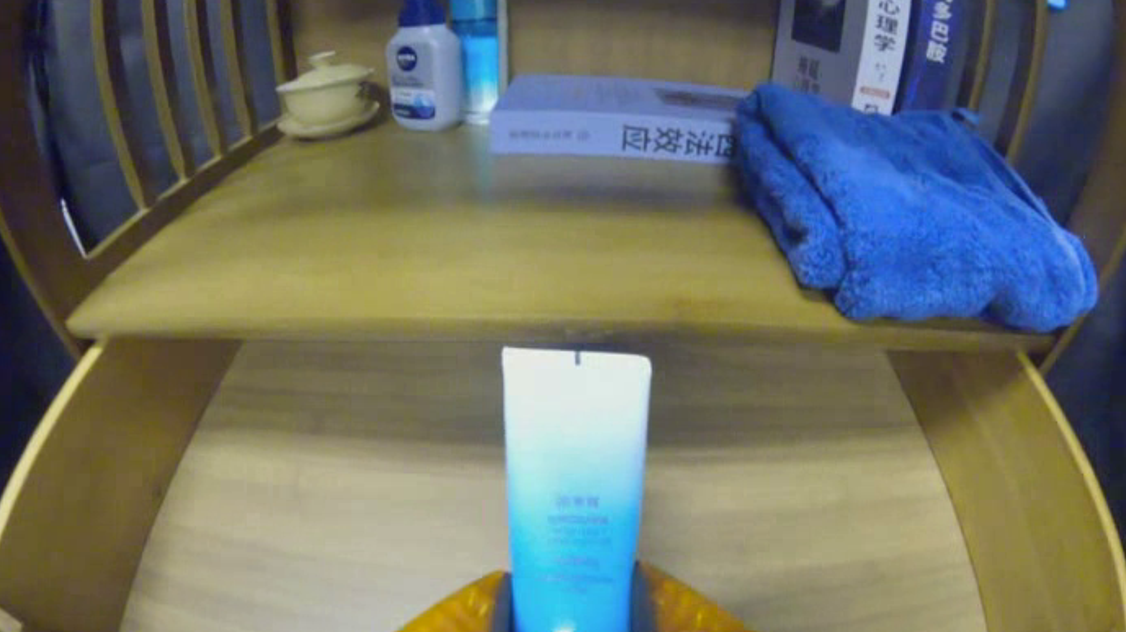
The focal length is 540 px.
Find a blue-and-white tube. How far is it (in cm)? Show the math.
Location: (574, 489)
Edges: (506, 531), (637, 537)
Size in pixels = √((637 - 506)² + (537 - 531)²) = 131 px
True size ≈ 3.2 cm
Distance = focal length × true size / size in pixels = 540 × 3.2 / 131 = 13.2 cm
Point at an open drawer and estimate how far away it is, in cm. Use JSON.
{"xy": [299, 536], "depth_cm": 24.2}
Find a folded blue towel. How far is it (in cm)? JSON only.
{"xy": [904, 209], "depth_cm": 16.7}
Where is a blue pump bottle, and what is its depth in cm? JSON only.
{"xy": [476, 30], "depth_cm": 32.6}
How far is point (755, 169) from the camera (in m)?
0.24
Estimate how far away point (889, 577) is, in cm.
22.7
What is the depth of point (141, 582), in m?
0.20
